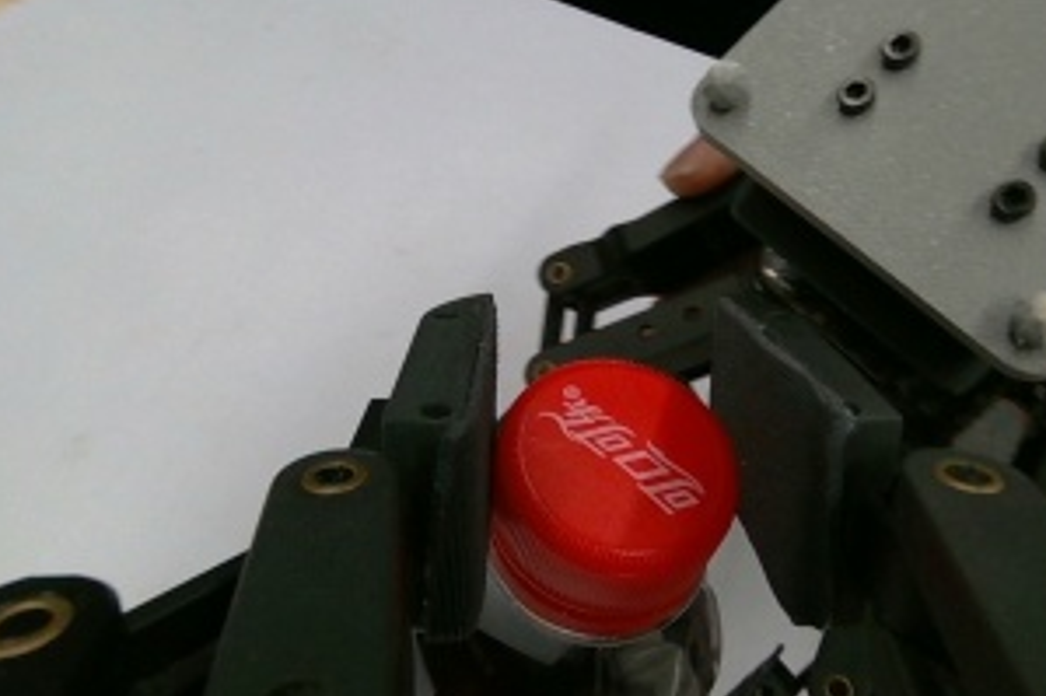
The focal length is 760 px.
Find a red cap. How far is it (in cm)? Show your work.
Location: (617, 466)
Opposite edges: (495, 500), (736, 500)
Size in the image = 736 − 495 = 241 px
Real size ≈ 3.0 cm
Distance = focal length × real size ÷ size in the image = 760 × 3.0 ÷ 241 = 9.5 cm
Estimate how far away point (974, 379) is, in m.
0.130
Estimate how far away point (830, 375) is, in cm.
8.6
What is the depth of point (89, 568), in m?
0.256
